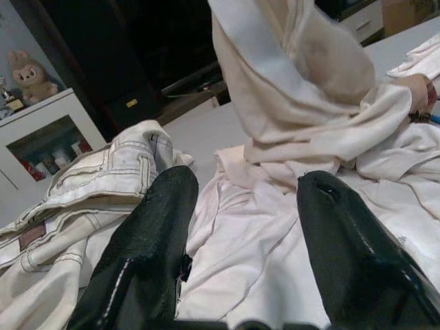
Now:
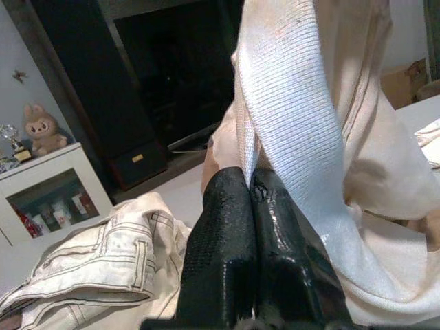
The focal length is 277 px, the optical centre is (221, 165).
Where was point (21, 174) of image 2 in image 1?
[17, 122]
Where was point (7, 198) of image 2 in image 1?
[7, 146]
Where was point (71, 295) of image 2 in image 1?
[86, 204]
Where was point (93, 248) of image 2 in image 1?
[100, 167]
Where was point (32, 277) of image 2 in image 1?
[48, 196]
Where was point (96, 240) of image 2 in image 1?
[102, 161]
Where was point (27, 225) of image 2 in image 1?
[31, 172]
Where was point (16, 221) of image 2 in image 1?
[20, 168]
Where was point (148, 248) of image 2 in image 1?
[150, 163]
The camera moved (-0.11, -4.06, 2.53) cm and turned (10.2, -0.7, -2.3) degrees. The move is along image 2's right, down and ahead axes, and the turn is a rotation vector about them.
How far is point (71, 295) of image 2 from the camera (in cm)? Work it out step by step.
Match in image 1: (86, 204)
Lens distortion: small
With the camera's turn undone = (86, 204) rotated by (-10.2, 0.7, 2.3) degrees = (82, 250)
Shift in y = 250 - 295 = -45 px
Pixels from centre = 250 - 165 = 85 px
Depth = (focal length * move down - pixels from centre * move ahead) / shift = (277 * (-4.06) - 85 * 2.53) / (-45) = (-1124.62 - 215.05) / (-45) = -1339.67 / (-45) = 29.8 cm
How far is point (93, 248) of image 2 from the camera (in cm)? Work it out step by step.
Match in image 1: (100, 167)
Lens distortion: small
With the camera's turn undone = (100, 167) rotated by (-10.2, 0.7, 2.3) degrees = (101, 212)
Shift in y = 212 - 248 = -36 px
Pixels from centre = 212 - 165 = 47 px
Depth = (focal length * move down - pixels from centre * move ahead) / shift = (277 * (-4.06) - 47 * 2.53) / (-36) = (-1124.62 - 118.91) / (-36) = -1243.53 / (-36) = 34.5 cm
